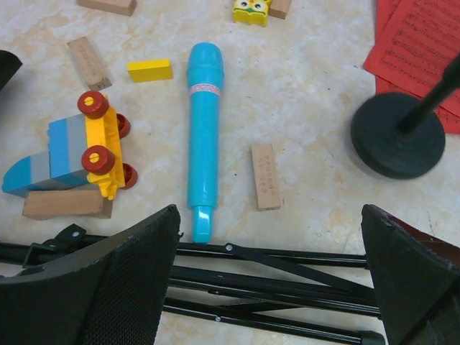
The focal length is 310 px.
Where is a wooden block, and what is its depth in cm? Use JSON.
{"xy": [262, 154], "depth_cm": 35.4}
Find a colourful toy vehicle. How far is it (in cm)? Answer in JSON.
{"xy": [80, 161], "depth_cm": 30.2}
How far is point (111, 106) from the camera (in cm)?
37.7
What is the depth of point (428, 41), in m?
0.452
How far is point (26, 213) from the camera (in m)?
0.299
